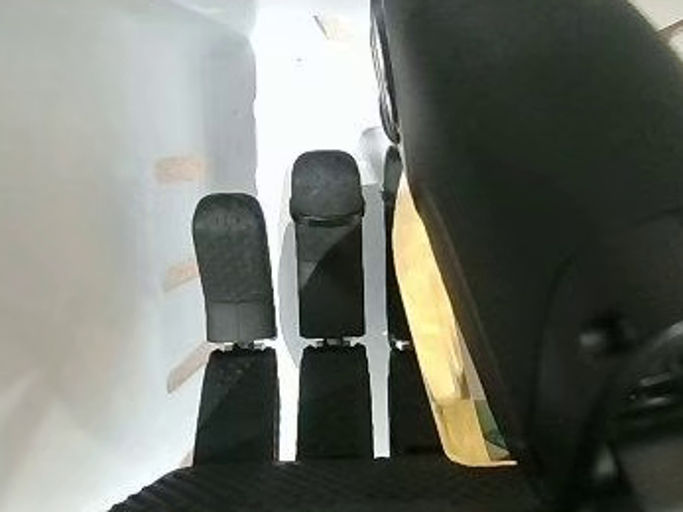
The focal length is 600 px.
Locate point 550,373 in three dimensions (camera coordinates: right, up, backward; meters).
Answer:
(0.018, -0.010, -0.052)

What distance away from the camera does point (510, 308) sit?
0.06 m

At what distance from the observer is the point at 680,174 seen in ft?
0.16

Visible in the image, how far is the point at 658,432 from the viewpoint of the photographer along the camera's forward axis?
5.1 centimetres

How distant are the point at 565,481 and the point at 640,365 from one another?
1.3 centimetres

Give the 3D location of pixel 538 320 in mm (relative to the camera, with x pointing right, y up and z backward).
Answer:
(18, -6, -53)

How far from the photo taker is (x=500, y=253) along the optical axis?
57mm

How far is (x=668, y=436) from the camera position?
0.05 metres

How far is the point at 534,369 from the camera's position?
5.4 cm

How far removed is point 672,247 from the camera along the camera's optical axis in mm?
47

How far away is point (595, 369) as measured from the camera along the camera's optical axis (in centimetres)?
4.8

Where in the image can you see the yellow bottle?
[424,325]
